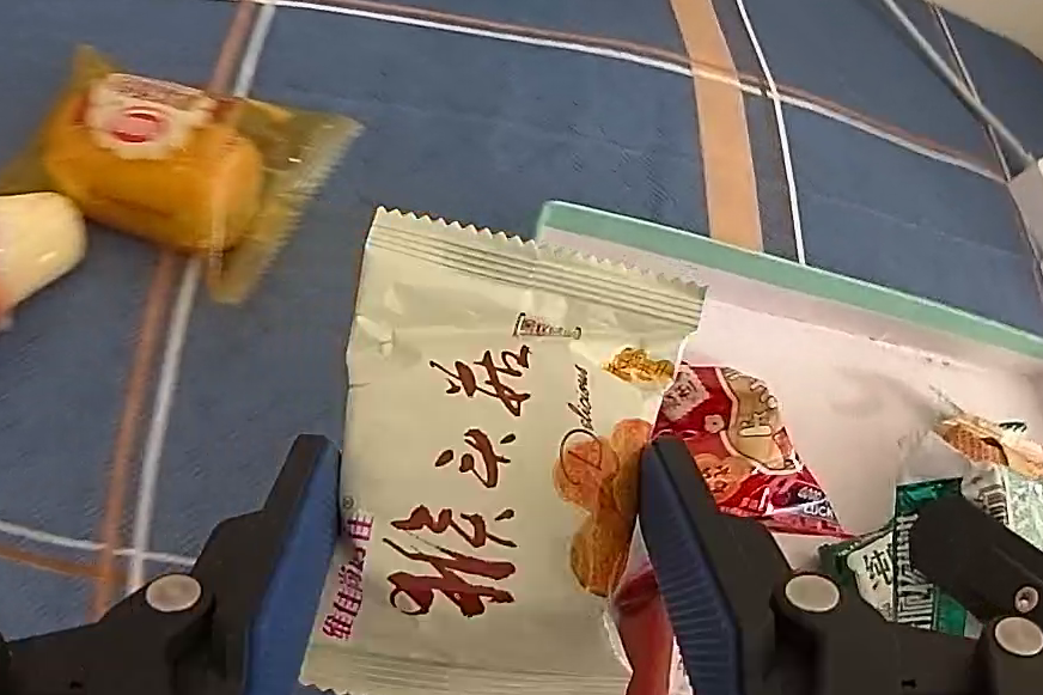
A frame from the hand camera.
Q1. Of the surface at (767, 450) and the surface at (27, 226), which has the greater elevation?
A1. surface at (767, 450)

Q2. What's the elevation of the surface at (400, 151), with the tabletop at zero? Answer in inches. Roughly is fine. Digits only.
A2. 0

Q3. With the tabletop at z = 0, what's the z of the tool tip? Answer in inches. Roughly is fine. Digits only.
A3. 4

